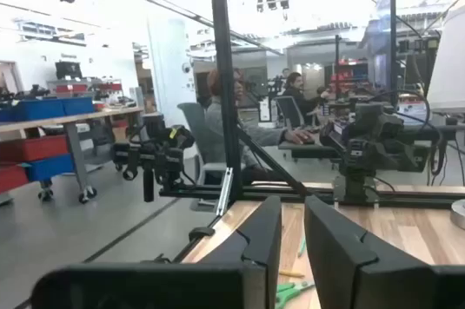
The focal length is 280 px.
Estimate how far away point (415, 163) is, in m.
0.575
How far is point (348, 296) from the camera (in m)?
0.065
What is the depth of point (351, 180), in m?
0.790
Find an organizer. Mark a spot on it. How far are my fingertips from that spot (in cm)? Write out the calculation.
Where the fingertips would meet: pixel (293, 206), depth ~ 10.9 cm
Organizer: pixel (24, 150), depth ~ 269.6 cm
Forward = object depth - fingertip depth = 269.6 - 10.9 = 258.7 cm
Right of the fingertips ~ -233.9 cm
Down from the fingertips ~ -9.1 cm
Total distance = sqrt(forward**2 + right**2 + down**2) = sqrt(258.7**2 + (-233.9)**2 + (-9.1)**2) = 348.9 cm
